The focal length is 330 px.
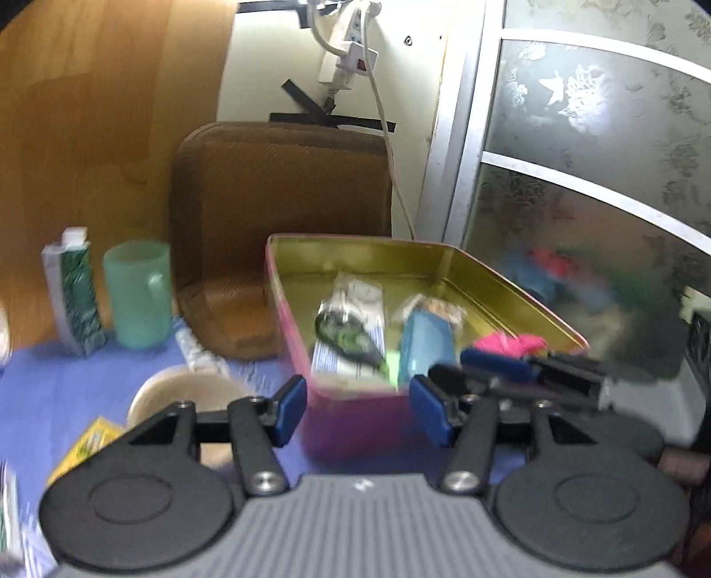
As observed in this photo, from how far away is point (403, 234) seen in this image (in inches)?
25.46

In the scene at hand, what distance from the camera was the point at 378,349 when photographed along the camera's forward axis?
0.300m

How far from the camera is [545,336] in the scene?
352 millimetres

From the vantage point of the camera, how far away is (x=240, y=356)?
301mm

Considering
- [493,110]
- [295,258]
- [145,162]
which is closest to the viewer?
[145,162]

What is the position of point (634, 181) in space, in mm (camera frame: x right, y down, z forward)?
(414, -182, 352)

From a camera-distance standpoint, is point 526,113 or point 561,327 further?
point 526,113

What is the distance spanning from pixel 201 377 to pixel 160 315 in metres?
0.145

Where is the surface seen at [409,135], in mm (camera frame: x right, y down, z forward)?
(83, -306, 554)

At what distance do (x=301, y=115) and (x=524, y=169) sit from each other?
388 mm

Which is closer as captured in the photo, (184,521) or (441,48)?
(184,521)

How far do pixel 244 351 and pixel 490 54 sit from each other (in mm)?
667

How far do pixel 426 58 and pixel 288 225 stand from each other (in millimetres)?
420

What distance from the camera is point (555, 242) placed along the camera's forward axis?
0.494 m

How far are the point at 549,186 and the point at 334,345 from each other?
17.96 inches

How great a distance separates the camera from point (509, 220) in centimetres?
55.6

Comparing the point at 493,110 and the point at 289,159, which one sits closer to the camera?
the point at 289,159

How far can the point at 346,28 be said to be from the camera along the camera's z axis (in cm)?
33.4

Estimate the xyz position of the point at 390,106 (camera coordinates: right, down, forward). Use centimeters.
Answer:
(4.5, -33.8, 50.0)

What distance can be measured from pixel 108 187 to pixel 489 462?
17.52 inches

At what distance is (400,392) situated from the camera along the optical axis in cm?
19.3

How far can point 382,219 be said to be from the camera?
555 mm

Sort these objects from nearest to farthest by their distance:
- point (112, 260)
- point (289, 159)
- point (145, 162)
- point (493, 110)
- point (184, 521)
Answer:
1. point (184, 521)
2. point (112, 260)
3. point (145, 162)
4. point (289, 159)
5. point (493, 110)
